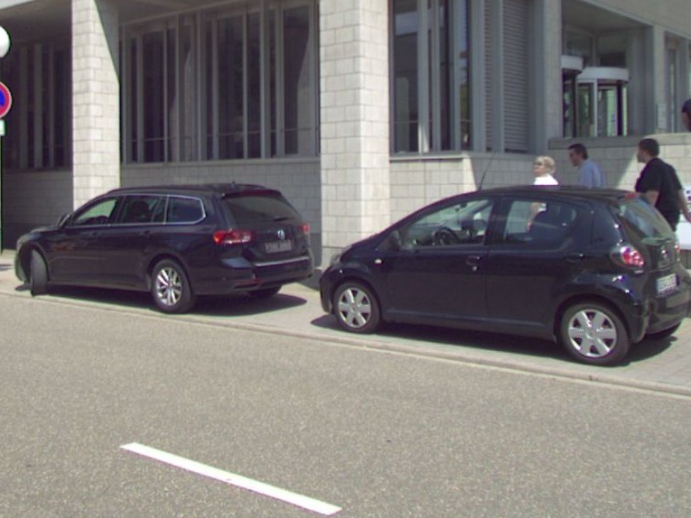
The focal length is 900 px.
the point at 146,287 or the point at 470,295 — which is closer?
the point at 470,295

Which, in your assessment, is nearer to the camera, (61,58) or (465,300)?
(465,300)

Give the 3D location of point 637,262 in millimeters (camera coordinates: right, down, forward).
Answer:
(2288, 4, 7753)

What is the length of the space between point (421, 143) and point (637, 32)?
28.7ft

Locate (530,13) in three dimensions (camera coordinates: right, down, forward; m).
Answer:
(3.15, -4.15, 16.03)

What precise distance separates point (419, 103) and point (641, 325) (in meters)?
6.71

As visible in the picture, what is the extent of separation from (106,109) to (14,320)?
571cm

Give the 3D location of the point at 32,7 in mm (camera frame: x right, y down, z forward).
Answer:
(-5781, -4517, 15759)

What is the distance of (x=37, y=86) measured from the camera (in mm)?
24465

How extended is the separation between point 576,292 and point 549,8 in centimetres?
924

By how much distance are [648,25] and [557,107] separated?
210 inches

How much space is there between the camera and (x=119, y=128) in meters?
15.2

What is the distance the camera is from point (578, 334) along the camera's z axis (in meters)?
7.99

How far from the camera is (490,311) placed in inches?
336

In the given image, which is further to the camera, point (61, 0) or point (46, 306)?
point (61, 0)

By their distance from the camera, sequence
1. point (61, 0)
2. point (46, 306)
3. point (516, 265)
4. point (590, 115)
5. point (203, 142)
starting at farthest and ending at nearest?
1. point (590, 115)
2. point (203, 142)
3. point (61, 0)
4. point (46, 306)
5. point (516, 265)

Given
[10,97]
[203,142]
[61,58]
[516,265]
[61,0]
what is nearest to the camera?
[516,265]

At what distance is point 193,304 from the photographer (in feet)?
33.9

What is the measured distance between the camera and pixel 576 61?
17336 mm

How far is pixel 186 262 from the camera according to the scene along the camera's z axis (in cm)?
1016

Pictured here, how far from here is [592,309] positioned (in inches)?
315

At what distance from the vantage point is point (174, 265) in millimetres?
10421

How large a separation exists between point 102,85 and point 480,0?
20.7 feet
